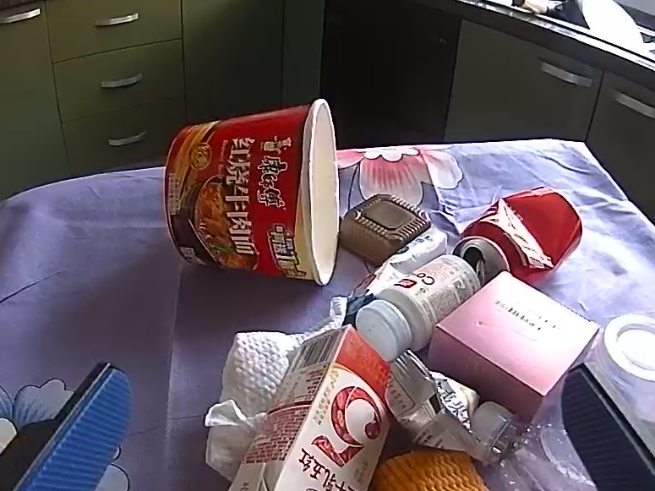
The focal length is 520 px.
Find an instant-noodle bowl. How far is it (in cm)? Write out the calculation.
Location: (252, 199)
Edge pixels: (247, 115), (253, 271)
Span in the image = √((253 − 247)² + (271 − 115)²) = 156 px
True span ≈ 10.8 cm
Distance = focal length × true span ÷ span in the image = 520 × 10.8 ÷ 156 = 36.0 cm
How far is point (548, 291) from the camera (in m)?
0.405
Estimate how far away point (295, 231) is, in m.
0.329
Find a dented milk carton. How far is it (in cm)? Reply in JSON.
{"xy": [315, 453], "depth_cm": 22.3}
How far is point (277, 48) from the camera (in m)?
1.901
